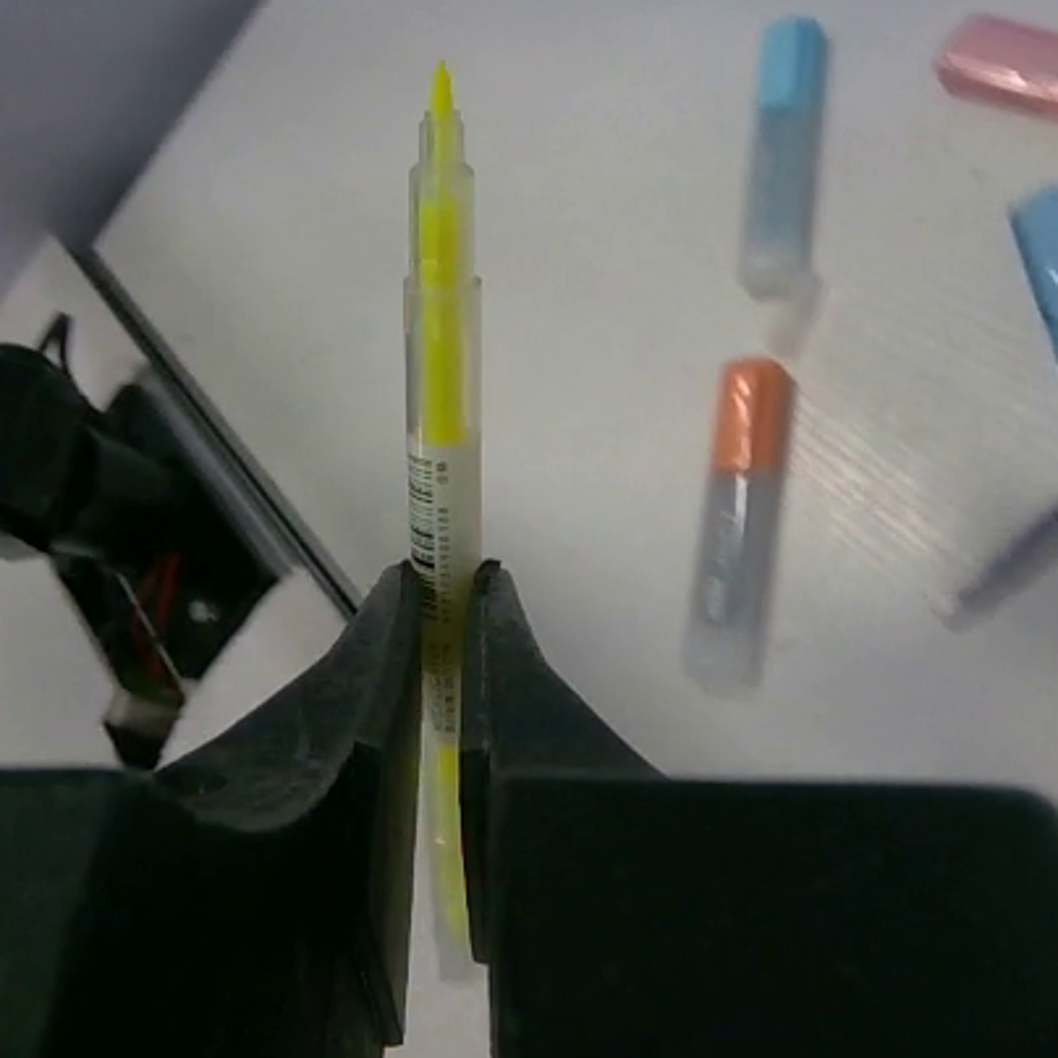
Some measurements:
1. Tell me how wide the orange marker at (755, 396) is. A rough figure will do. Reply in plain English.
25 mm or so.
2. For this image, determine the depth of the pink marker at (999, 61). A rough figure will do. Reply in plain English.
Roughly 358 mm from the viewpoint.
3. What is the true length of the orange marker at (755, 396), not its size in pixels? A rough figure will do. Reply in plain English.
I make the orange marker at (755, 396) about 118 mm.
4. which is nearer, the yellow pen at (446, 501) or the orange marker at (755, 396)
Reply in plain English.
The yellow pen, it seems.
